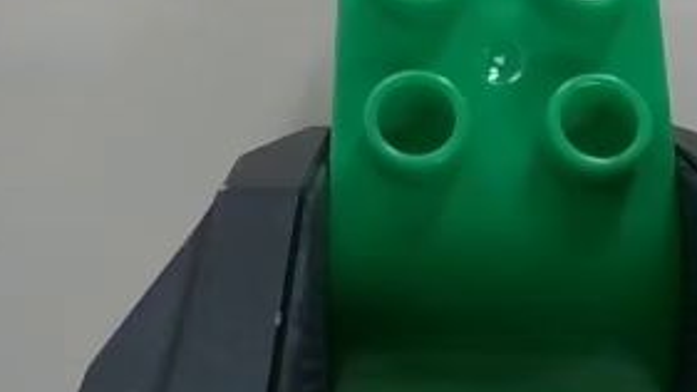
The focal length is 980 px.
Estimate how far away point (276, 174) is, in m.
0.08
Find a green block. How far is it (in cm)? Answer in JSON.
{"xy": [502, 169], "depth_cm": 8.0}
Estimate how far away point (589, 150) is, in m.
0.08
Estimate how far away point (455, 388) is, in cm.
8.1
